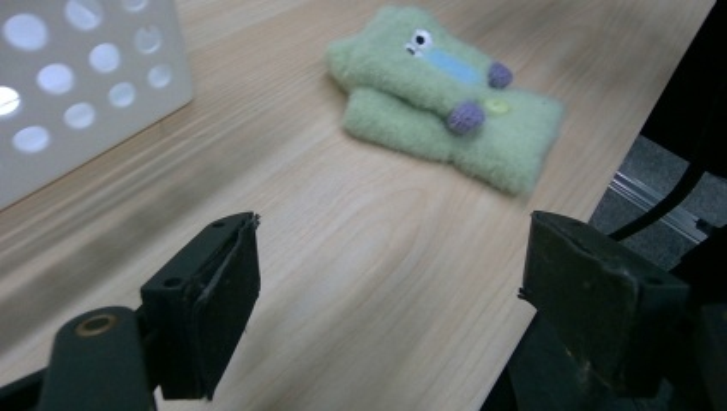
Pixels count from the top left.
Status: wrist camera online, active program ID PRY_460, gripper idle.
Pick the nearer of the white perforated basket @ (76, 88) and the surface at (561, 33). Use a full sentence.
Measured from the camera, the closer of the white perforated basket @ (76, 88) and the surface at (561, 33) is the white perforated basket @ (76, 88).

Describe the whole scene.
Two black gripper jaws reach over a light wood-grain tabletop. A fuzzy green item with a googly-eyed face and purple pom-poms lies near the far side, and part of a white panel with round holes shows at the upper left. Beyond the table edge on the right there is a dark area with a cable and grey flooring.

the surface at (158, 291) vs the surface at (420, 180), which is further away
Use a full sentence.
Of the surface at (158, 291) and the surface at (420, 180), the one sitting further away is the surface at (420, 180).

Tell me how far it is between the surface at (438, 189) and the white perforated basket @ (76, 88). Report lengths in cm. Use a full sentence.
From the surface at (438, 189) to the white perforated basket @ (76, 88) it is 13.2 centimetres.

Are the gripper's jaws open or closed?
The gripper's jaws are open, with a wide gap between them.

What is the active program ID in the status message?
The active program ID is PRY_460.

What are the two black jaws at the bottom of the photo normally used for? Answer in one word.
Gripping

